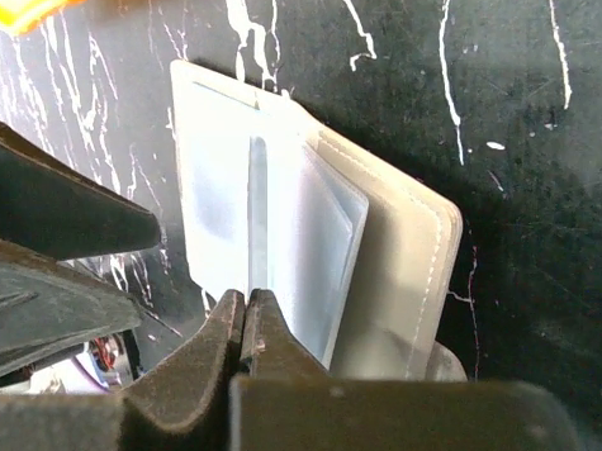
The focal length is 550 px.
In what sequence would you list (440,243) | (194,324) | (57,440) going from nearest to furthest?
(57,440) < (440,243) < (194,324)

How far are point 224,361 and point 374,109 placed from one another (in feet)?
0.310

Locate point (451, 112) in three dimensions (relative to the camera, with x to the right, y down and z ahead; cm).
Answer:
(3.8, -2.8, 14.0)

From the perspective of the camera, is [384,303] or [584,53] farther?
[384,303]

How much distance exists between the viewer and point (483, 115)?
133 millimetres

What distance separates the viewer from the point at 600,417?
13.2 cm

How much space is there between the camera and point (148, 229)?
8.91 inches

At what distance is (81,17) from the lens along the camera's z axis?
0.308 meters

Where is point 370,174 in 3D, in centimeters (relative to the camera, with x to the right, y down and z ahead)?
(1.9, -1.4, 15.7)

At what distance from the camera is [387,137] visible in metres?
0.159

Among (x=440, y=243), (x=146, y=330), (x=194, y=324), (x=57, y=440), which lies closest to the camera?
(x=57, y=440)

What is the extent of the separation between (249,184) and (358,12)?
75mm

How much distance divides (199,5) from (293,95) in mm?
62

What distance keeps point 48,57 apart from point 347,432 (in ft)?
1.338

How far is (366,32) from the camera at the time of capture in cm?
15.4

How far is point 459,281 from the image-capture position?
0.154m

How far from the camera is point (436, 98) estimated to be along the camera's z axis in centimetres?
14.3

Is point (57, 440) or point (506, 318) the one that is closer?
point (57, 440)

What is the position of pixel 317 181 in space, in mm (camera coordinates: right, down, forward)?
(5, -13, 171)

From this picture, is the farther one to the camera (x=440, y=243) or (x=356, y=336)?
(x=356, y=336)

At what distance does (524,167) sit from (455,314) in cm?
4.9

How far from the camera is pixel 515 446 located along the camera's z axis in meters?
0.032

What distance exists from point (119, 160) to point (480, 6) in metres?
0.251
